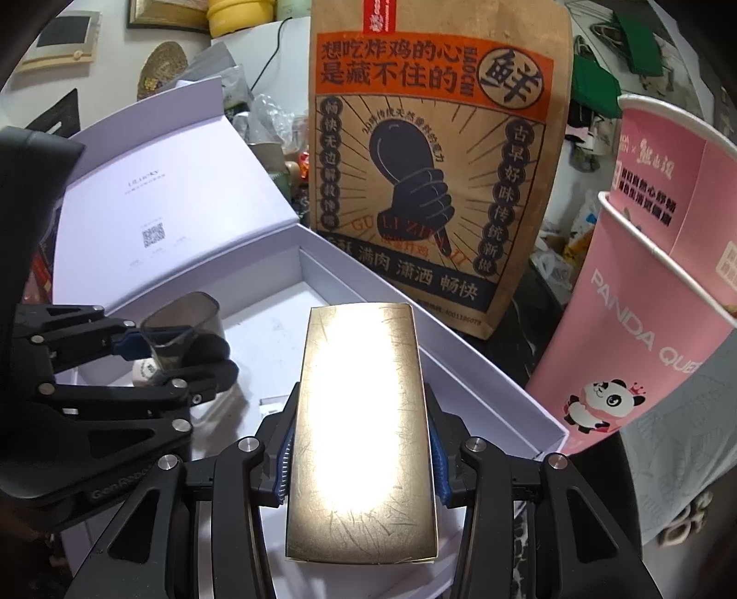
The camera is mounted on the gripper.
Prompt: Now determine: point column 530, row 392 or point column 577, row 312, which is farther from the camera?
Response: Point column 530, row 392.

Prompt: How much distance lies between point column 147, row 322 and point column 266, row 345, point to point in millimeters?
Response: Around 89mm.

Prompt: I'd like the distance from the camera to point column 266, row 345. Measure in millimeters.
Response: Around 193mm.

